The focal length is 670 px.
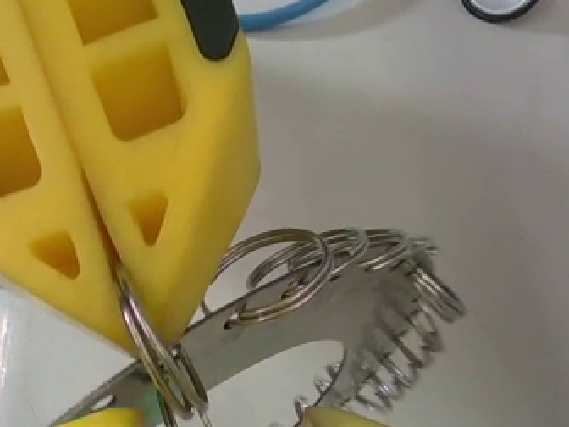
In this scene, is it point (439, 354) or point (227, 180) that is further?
point (439, 354)

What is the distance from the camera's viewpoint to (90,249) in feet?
0.262

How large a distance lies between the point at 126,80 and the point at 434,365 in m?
0.231

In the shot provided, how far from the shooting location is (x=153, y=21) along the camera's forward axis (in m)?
0.084

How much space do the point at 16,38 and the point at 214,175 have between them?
0.031 meters

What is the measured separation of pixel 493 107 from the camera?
0.357 m

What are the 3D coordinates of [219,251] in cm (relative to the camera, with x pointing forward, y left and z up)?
(9.1, 0.9, -0.5)

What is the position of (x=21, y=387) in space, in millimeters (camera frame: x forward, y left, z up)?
(269, 110, -73)

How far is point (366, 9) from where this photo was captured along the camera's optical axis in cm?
39.0

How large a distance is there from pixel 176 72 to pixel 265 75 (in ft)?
0.928

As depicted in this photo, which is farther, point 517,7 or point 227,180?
point 517,7

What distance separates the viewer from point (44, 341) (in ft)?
0.916

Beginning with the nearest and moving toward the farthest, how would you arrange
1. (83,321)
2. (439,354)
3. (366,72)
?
(83,321)
(439,354)
(366,72)

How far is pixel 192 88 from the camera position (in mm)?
85

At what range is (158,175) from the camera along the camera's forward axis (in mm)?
82

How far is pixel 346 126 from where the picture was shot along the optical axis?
1.137ft

